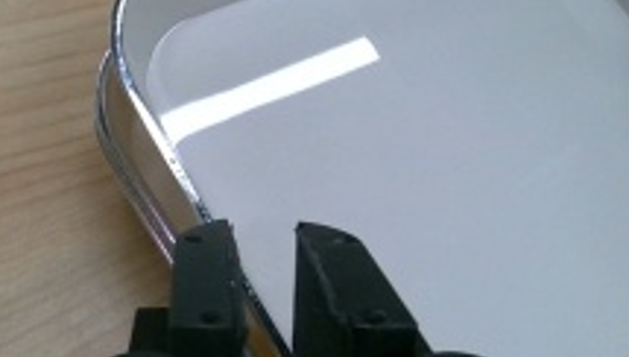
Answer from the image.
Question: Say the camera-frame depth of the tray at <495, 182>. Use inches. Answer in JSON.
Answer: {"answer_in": 7.3}

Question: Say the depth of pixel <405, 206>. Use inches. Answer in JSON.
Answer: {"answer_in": 6.7}

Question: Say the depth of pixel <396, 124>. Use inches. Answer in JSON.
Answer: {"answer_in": 7.2}

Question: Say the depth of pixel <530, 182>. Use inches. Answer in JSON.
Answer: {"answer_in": 7.4}

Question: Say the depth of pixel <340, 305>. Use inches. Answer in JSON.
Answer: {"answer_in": 3.1}

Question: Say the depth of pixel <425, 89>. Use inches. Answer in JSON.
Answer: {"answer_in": 7.5}

